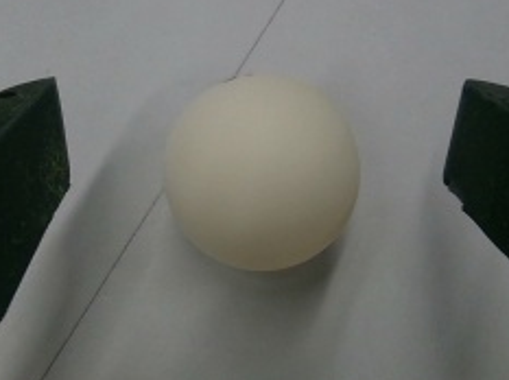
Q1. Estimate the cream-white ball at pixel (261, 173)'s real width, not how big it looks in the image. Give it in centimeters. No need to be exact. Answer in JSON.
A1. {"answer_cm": 4}

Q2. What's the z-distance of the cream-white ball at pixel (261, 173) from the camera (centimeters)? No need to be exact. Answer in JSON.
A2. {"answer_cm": 8}

